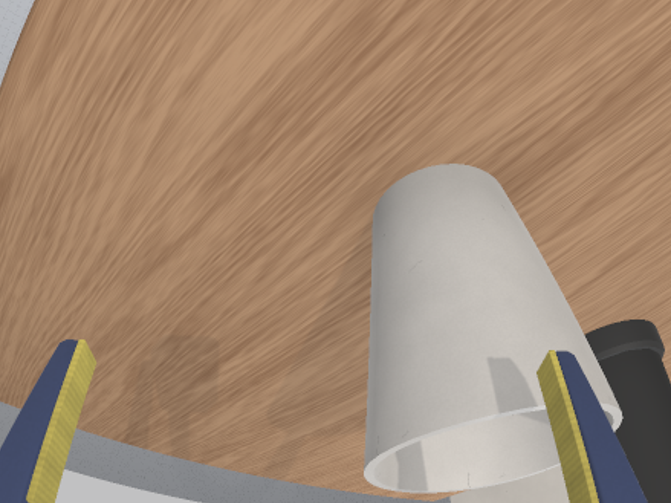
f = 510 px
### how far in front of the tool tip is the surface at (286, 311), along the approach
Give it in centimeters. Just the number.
11.3

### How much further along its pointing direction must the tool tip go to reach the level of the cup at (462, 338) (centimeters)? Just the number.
2.2

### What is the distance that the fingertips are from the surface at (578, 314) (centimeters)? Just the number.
24.2

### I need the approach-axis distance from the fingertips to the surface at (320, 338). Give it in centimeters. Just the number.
11.7

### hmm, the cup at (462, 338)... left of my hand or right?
right

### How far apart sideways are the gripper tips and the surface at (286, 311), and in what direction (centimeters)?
1.9 left

